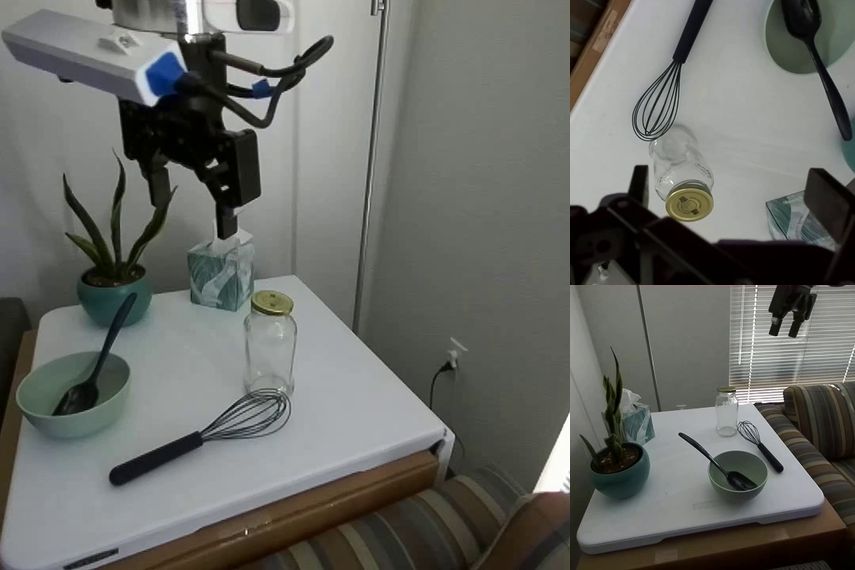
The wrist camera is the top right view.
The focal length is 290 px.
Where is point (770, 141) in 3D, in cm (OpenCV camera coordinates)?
(11.5, -0.2, 60.3)

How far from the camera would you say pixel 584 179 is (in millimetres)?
536

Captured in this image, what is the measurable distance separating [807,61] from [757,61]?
0.080m

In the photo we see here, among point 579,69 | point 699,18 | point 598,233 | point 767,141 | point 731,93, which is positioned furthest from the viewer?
point 767,141

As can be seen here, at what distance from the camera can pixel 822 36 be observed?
47.9 cm

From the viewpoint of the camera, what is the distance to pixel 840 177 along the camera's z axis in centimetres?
69.9

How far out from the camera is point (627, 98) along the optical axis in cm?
48.1

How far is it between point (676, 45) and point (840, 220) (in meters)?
0.390

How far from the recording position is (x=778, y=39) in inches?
18.21

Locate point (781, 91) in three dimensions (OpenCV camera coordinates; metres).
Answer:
(0.124, -0.094, 0.553)

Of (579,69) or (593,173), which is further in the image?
(593,173)

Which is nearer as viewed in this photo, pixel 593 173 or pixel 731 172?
pixel 593 173

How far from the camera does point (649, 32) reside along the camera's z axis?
43.9 centimetres

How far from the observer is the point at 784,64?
45.4 centimetres

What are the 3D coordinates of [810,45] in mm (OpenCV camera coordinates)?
(146, -146, 459)

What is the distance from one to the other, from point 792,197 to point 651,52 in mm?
441

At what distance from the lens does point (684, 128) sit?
53.9 cm

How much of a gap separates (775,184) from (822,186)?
1.715ft

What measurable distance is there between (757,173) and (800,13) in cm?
31.9

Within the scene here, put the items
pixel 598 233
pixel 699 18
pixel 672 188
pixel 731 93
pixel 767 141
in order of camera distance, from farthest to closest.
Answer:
pixel 767 141 → pixel 731 93 → pixel 699 18 → pixel 672 188 → pixel 598 233

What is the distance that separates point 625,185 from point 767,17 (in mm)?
392

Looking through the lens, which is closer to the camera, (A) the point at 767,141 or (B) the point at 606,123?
(B) the point at 606,123

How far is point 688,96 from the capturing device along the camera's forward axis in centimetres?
50.9
